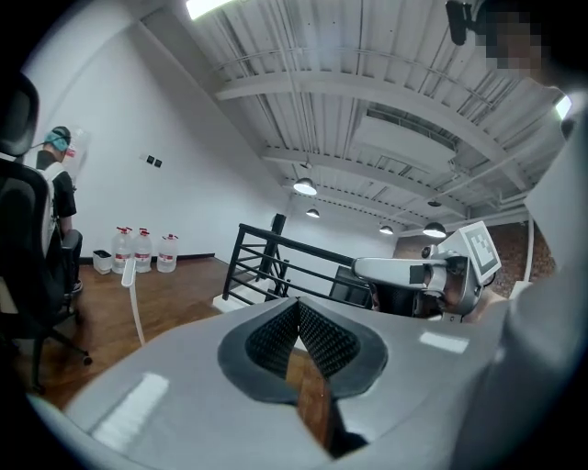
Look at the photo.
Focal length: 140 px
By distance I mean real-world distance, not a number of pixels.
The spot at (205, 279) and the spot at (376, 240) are 6.6m apart.
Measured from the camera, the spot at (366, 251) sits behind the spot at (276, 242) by 4.6m.
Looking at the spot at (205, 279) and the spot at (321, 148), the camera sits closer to the spot at (205, 279).
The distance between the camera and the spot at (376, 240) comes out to 5.9m.
